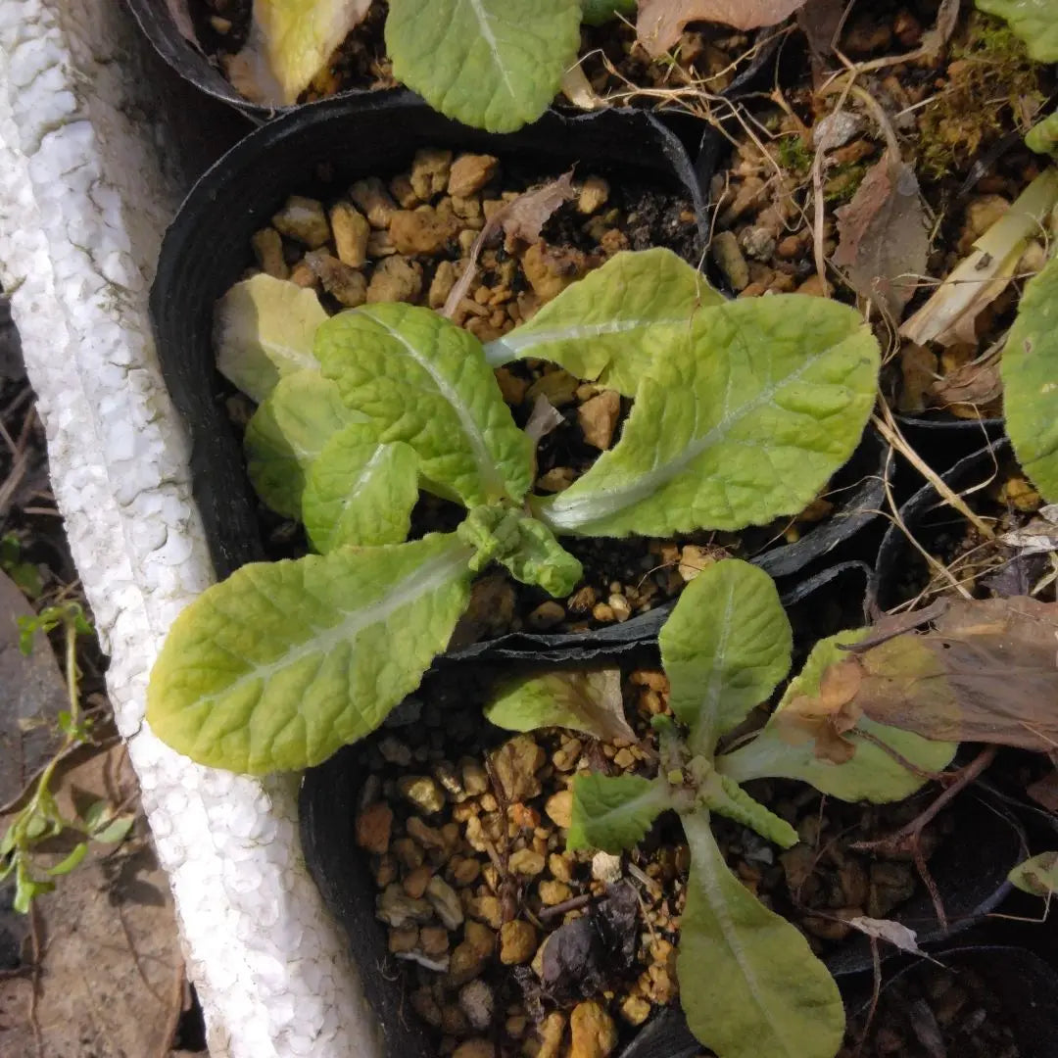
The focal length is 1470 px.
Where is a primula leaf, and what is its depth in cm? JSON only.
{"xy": [731, 421], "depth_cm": 19.2}
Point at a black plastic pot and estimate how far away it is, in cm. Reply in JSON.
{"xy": [357, 157], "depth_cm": 20.5}
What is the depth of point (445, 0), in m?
0.19
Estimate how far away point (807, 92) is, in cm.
19.9
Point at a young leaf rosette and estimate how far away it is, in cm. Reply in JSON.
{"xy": [465, 450], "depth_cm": 18.9}
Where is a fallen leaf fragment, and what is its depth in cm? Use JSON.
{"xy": [885, 235], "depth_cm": 19.2}
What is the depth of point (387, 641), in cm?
18.6
